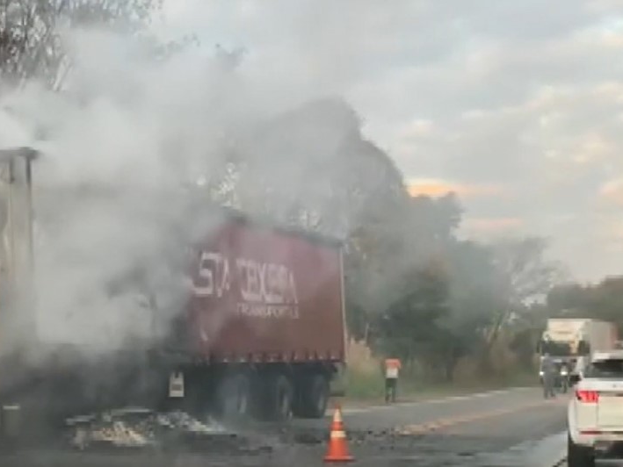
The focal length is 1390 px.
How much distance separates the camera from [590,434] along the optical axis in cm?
1521

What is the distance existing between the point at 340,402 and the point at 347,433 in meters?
13.7

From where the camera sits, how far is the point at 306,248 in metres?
27.2

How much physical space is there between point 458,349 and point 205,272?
3245 cm

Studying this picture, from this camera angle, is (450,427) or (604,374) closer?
(604,374)

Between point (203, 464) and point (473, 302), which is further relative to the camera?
point (473, 302)

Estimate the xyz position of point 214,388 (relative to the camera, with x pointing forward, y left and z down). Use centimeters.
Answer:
(2321, 162, 260)

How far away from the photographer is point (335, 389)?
31.4 m

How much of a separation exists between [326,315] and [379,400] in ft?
41.5

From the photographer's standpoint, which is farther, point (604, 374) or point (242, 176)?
point (242, 176)

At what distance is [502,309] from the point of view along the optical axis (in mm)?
59217

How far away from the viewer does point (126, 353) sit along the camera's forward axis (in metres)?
19.7

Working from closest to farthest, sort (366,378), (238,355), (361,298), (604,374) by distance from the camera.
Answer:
1. (604,374)
2. (238,355)
3. (361,298)
4. (366,378)

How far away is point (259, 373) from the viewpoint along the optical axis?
2519cm

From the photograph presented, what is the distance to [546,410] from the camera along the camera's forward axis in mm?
34125

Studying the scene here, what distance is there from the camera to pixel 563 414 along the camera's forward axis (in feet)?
105

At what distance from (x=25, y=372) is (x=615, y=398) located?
6.99m

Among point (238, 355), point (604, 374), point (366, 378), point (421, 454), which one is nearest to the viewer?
point (604, 374)

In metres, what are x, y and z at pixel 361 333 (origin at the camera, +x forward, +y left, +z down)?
(46.96, -1.69, 3.37)

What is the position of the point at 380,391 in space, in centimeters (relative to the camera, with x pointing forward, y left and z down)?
(4392, -216, 500)

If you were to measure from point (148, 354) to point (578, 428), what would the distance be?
23.8 ft

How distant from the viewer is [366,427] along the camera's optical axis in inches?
1023

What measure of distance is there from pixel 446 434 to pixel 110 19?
9.63 meters
